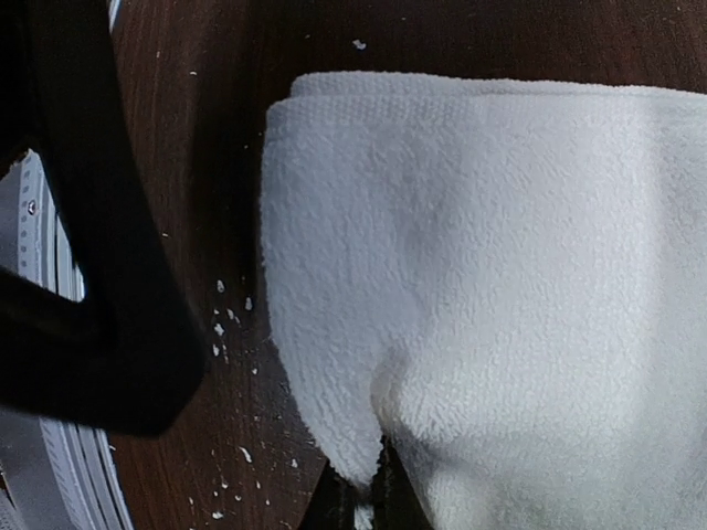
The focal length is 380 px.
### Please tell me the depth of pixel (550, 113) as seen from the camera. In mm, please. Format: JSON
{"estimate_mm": 75}

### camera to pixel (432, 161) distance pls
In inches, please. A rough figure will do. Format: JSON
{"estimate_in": 3}

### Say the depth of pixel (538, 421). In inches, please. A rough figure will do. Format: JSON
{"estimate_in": 3}

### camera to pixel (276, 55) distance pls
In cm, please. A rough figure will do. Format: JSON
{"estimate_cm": 11}

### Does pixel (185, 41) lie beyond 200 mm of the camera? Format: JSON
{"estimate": false}

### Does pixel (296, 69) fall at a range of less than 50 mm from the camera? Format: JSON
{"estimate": false}

